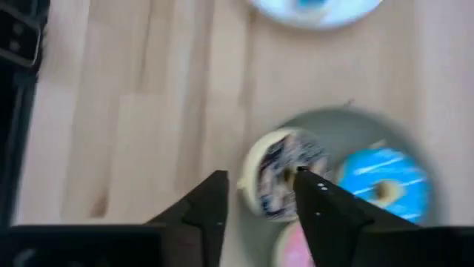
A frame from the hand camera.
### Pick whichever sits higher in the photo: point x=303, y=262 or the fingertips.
the fingertips

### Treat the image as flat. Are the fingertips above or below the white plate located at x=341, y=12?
below

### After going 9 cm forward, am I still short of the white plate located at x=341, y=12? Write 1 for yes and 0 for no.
1

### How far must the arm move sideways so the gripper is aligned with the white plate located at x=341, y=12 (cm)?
9.5 to the right

